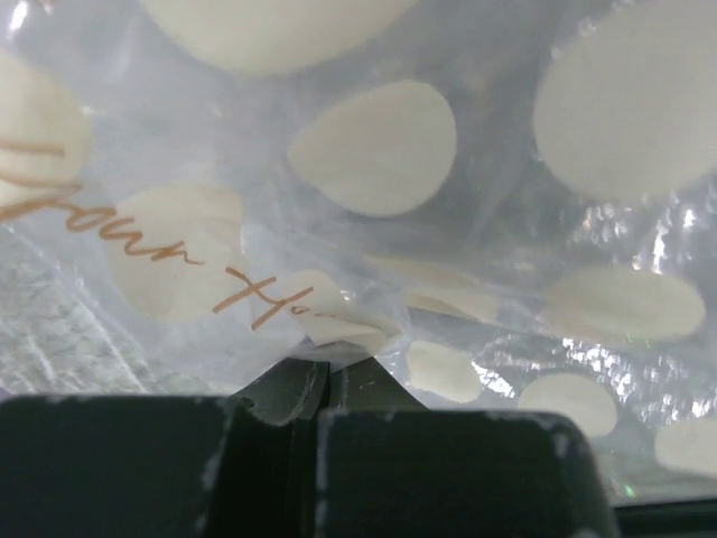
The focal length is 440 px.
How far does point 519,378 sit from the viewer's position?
192mm

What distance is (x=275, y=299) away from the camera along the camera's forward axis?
0.563 ft

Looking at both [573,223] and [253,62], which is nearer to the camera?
[253,62]

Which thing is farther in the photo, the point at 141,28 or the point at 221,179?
the point at 221,179

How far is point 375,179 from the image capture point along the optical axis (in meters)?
0.14

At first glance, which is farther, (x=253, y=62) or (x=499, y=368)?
(x=499, y=368)

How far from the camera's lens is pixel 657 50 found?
0.360 ft

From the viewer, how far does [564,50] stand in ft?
0.37

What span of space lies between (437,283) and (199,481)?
139 millimetres

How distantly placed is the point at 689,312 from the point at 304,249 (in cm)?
14.2

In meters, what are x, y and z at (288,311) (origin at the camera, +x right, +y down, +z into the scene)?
(-0.027, 0.015, 0.172)

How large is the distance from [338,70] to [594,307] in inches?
4.90

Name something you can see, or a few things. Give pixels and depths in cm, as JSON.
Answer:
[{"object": "dotted bag", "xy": [381, 146], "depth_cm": 13.4}]

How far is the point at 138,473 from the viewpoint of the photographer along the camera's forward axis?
3.0 cm

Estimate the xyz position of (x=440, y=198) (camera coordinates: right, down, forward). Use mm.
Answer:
(28, -24, 144)

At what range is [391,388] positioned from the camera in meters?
0.09

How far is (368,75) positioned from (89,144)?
0.10 meters

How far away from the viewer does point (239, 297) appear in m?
0.17
